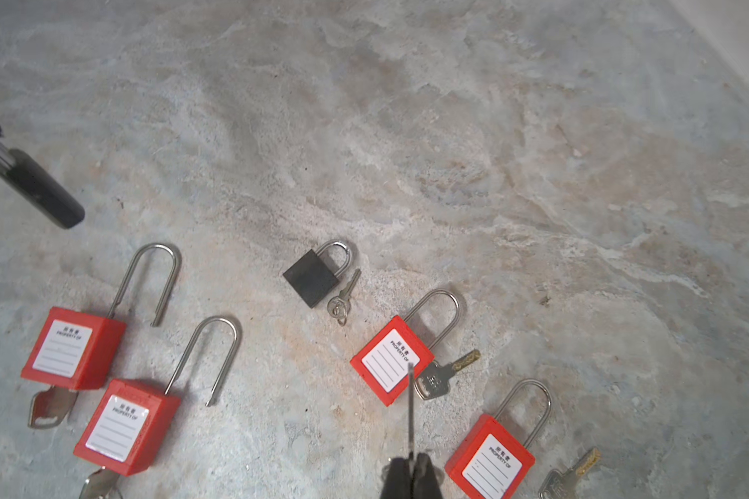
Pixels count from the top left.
Prompt: If this image were a map with north pointing down, which of the small black padlock located at (311, 277) or the red padlock located at (490, 464) would lie further north? Return JSON.
Response: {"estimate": "the red padlock"}

Prompt: If image x increased to the left instead, would the x of the small black padlock located at (311, 277) minus the x of the small key located at (556, 493) be positive or negative? Return JSON.
Response: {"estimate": "positive"}

Prompt: Viewing this photo on a small screen that starts at the top and scrolls down, which of the small black padlock located at (311, 277) or the small key located at (556, 493) comes into view last? Return JSON.
Response: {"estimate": "the small key"}

Prompt: If a flashlight at the red padlock located at (490, 464) were aimed straight at the small black padlock located at (311, 277), which way across the photo would its beam point, right or left? Return JSON.
Response: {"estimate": "left"}

